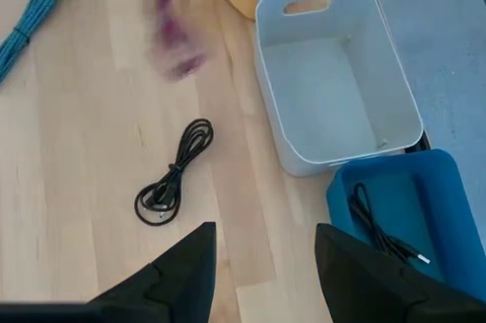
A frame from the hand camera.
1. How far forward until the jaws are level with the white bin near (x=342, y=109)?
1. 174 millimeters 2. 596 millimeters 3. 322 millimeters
3. 322 millimeters
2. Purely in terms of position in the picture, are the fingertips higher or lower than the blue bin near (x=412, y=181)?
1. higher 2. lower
2. lower
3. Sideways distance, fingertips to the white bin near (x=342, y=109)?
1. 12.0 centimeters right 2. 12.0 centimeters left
1. 12.0 centimeters right
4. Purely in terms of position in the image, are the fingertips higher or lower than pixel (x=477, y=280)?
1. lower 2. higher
2. higher
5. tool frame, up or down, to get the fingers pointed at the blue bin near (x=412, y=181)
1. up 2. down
2. down
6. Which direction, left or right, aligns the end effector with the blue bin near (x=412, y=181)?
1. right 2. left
1. right
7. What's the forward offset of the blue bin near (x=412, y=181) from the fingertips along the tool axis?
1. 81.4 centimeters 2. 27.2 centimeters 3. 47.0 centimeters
2. 27.2 centimeters
